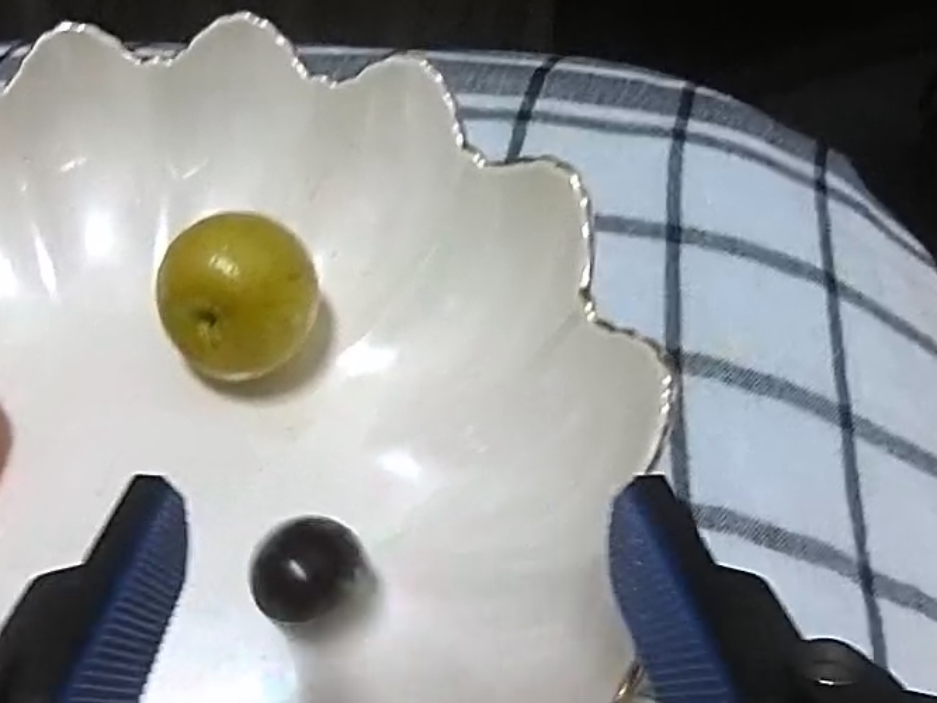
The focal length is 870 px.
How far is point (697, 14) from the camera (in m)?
0.596
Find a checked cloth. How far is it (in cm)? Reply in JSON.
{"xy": [849, 453], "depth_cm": 23.9}
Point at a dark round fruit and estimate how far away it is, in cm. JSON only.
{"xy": [311, 561], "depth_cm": 19.0}
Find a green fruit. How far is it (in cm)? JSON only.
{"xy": [240, 294], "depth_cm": 23.1}
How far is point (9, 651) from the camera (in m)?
0.075
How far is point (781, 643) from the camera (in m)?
0.077
